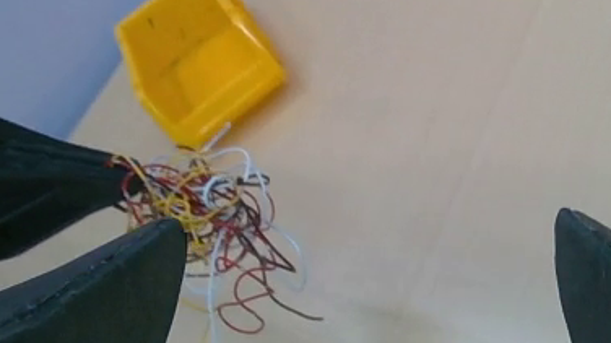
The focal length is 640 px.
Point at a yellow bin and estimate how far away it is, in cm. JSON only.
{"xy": [200, 59], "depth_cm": 68.7}
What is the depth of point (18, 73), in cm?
72.8
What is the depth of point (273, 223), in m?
0.521
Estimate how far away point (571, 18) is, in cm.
49.7
